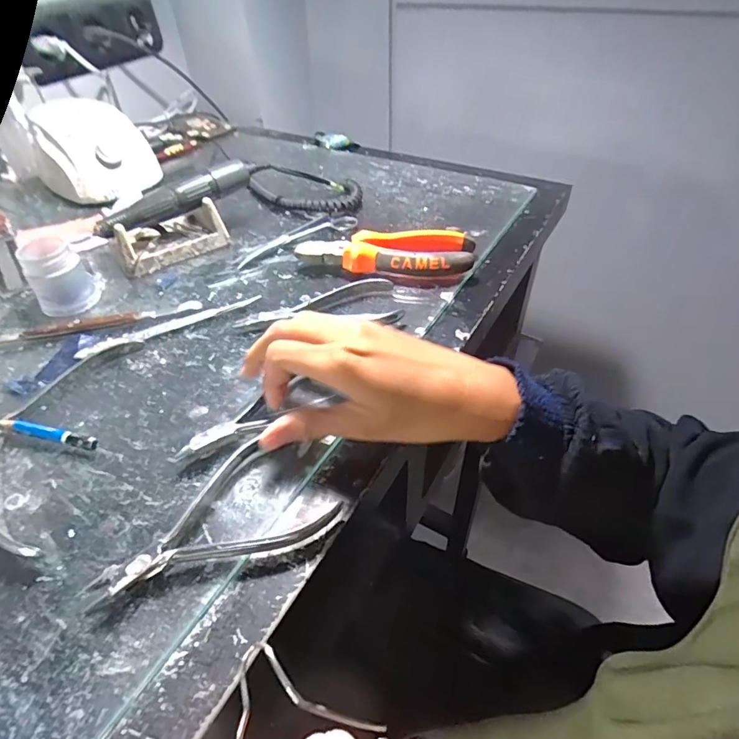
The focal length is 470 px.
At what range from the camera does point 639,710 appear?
208 mm

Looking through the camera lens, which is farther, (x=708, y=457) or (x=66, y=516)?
(x=708, y=457)

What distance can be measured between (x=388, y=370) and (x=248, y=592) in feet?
0.417

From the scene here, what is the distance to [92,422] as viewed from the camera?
30.0 centimetres

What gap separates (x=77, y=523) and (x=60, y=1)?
68.6cm

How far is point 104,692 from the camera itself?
19.7 cm

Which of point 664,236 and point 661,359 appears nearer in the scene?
point 664,236

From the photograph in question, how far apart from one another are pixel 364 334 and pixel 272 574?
0.129 metres

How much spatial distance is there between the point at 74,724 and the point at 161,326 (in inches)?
9.89

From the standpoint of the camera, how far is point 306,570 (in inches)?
9.12

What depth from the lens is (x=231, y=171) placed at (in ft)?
1.457

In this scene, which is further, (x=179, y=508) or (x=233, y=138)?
(x=233, y=138)

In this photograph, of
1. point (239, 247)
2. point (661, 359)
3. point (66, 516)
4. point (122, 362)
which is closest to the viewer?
point (66, 516)

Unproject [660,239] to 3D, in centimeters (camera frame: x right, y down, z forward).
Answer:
(45.0, -20.2, 72.9)

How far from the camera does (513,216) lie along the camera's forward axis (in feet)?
1.580

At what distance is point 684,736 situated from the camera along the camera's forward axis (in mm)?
171

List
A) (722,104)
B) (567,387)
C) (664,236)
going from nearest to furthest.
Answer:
(567,387)
(722,104)
(664,236)

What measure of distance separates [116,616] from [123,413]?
0.130 m

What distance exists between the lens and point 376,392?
24.3 cm

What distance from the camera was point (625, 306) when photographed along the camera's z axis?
823mm

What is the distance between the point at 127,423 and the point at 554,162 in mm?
695

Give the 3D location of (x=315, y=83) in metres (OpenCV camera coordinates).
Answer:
(-0.098, -0.517, 0.854)

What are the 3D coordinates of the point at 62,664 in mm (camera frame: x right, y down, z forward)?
(-133, 127, 204)
